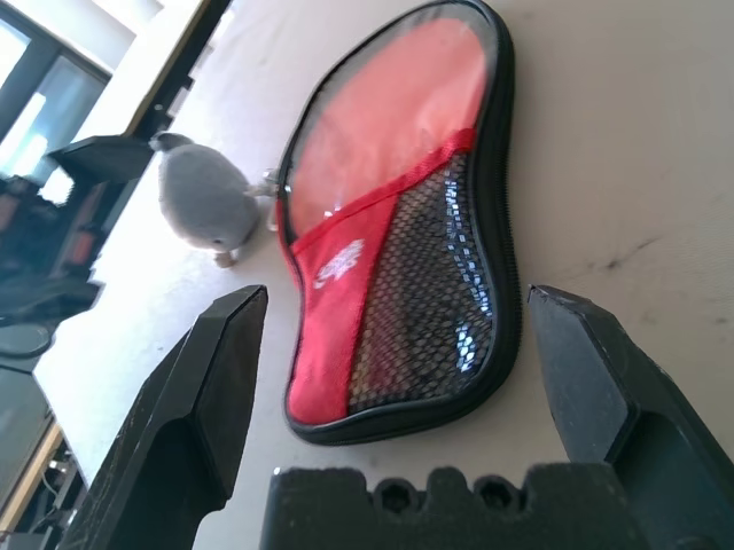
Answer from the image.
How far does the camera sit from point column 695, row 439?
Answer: approximately 6.7cm
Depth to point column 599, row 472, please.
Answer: approximately 6.1cm
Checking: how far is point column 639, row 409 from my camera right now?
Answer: approximately 7.3cm
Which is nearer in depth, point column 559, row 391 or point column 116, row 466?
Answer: point column 116, row 466
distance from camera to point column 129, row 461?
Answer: approximately 6.6cm
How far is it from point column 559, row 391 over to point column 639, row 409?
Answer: approximately 2.9cm
